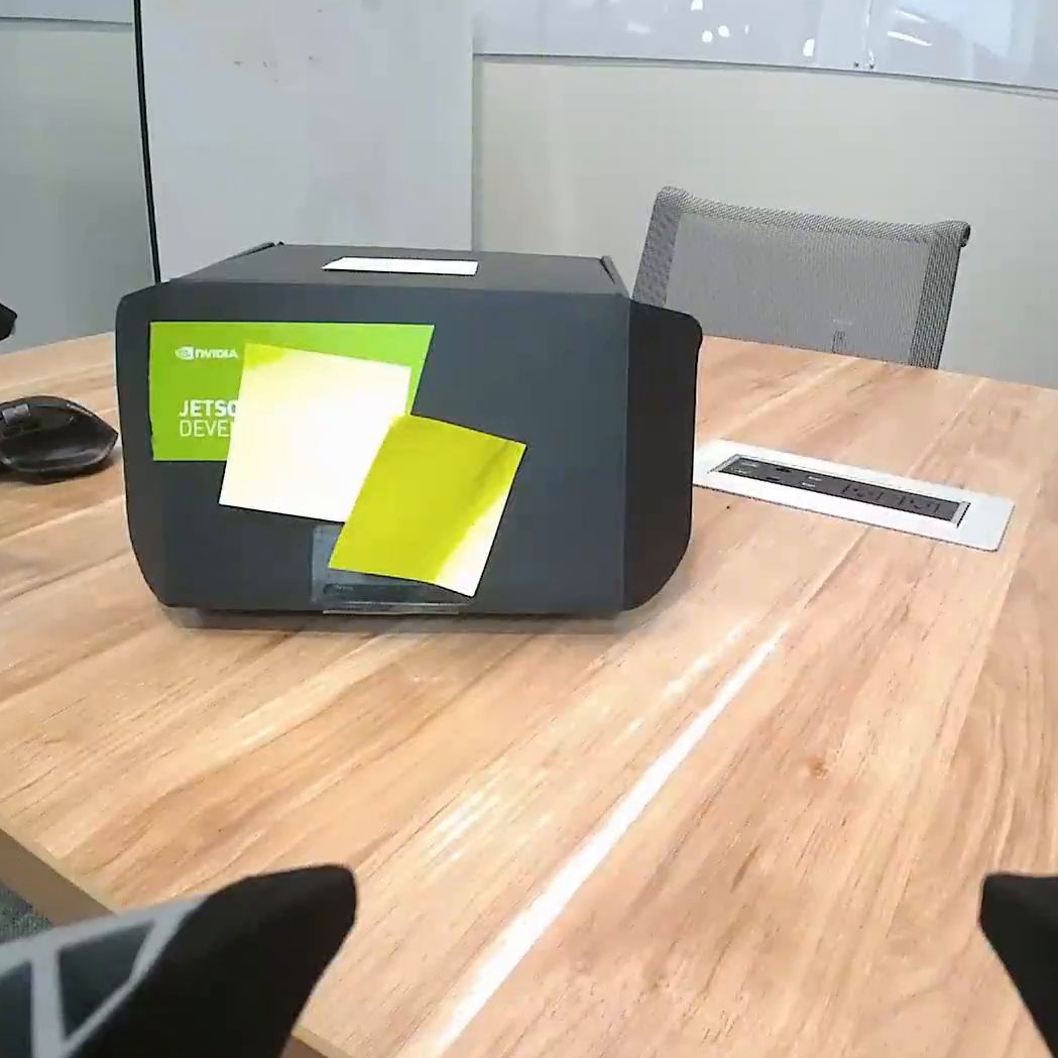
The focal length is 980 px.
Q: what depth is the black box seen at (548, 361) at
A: It's roughly 17.8 inches from the lens.
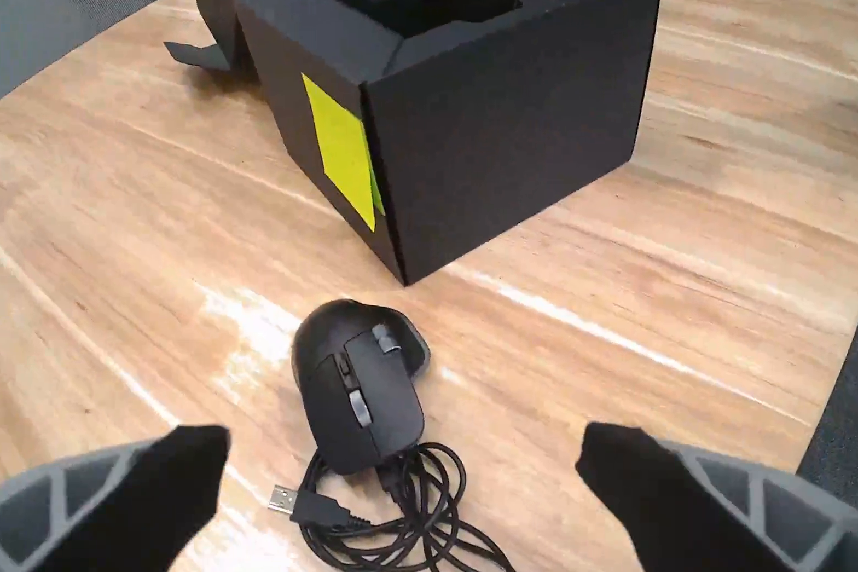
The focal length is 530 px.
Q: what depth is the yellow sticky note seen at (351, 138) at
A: It's roughly 11.8 inches from the lens.
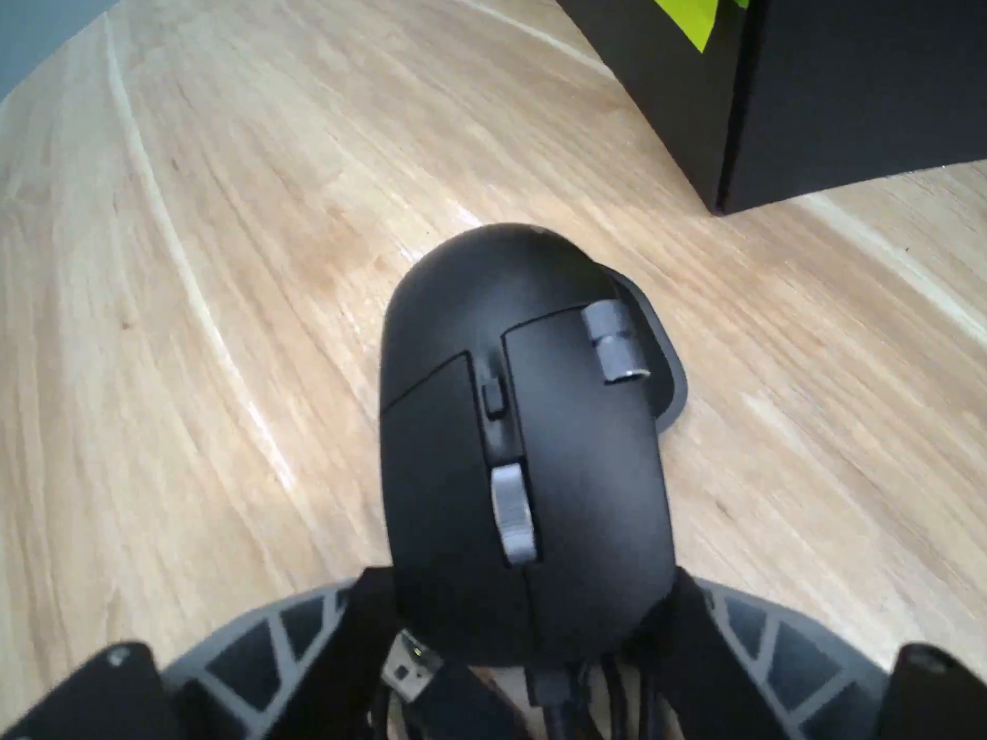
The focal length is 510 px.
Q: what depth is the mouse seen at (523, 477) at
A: It's roughly 3.7 inches from the lens.
